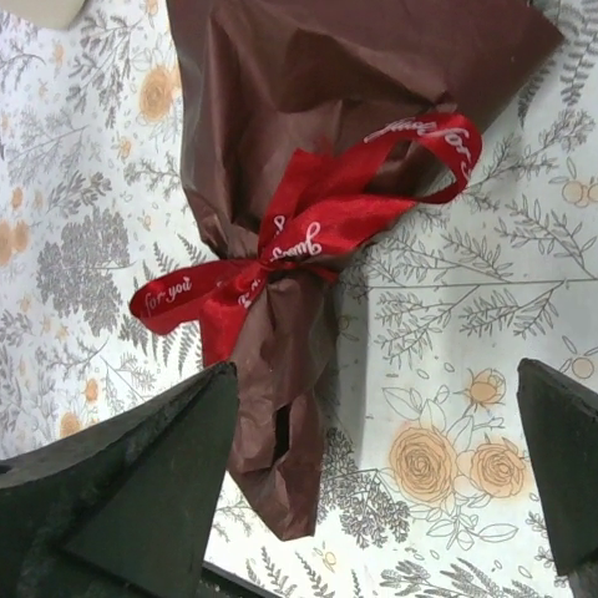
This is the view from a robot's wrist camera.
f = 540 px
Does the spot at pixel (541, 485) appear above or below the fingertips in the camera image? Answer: In the camera image, the spot at pixel (541, 485) is below the fingertips.
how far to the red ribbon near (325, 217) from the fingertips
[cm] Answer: 10.4 cm away.
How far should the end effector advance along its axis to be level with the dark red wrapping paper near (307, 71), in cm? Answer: About 13.8 cm along the axis.
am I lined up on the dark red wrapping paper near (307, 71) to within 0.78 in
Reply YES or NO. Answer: NO
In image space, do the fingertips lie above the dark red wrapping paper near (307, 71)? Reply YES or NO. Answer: NO.
